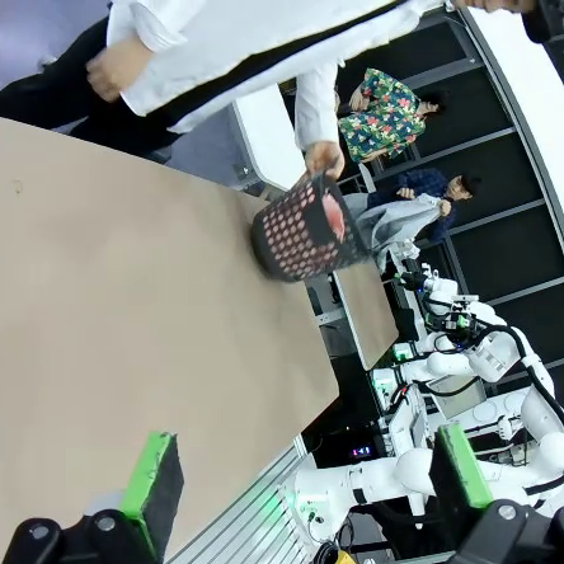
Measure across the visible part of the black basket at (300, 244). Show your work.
Real size ≈ 19.7 cm
Opposite edges: (284, 194), (322, 273)
Apparent size = √((322 - 284)² + (273 - 194)²) = 88 px
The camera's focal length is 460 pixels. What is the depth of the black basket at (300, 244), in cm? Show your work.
Depth = focal length × real size / apparent size = 460 × 19.7 / 88 = 103.0 cm
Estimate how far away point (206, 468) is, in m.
0.659
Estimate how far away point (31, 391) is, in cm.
42.1
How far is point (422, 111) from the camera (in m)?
2.977
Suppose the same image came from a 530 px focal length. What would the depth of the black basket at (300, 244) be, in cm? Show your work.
Depth = focal length × real size / apparent size = 530 × 19.7 / 88 = 118.6 cm
